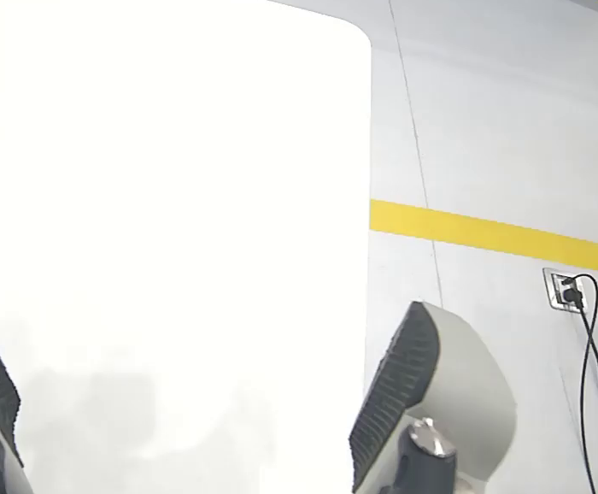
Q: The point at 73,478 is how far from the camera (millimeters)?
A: 174 mm
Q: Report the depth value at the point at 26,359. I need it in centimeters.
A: 19.2 cm
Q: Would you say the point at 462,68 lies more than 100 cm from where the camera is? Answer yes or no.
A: Yes
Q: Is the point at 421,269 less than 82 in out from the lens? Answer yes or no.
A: Yes
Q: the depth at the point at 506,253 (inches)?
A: 43.9 in
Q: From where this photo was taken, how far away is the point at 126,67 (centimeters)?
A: 30.2 cm
